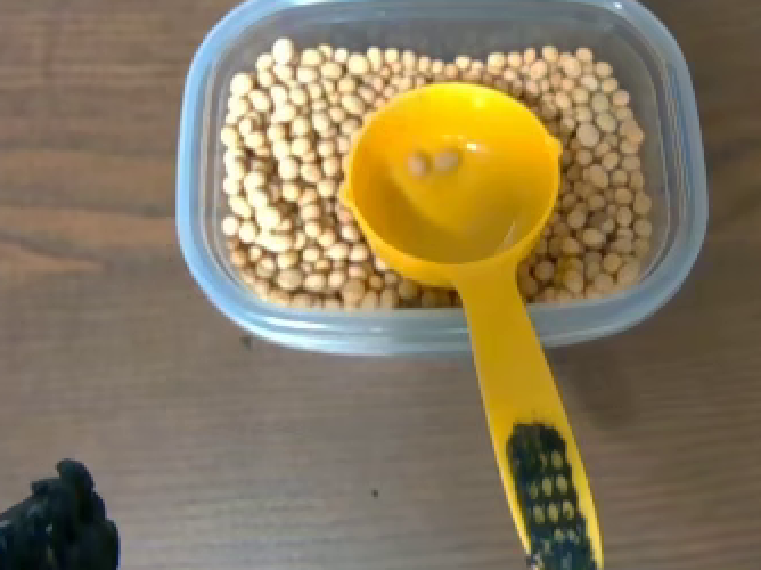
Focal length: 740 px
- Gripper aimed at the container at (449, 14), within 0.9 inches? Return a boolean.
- false
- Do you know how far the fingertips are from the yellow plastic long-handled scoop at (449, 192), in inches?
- 6.6 inches
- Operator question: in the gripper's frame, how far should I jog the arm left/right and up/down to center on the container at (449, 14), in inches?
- 0.1 inches left, then 1.6 inches up
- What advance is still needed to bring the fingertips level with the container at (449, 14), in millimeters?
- 187 millimeters
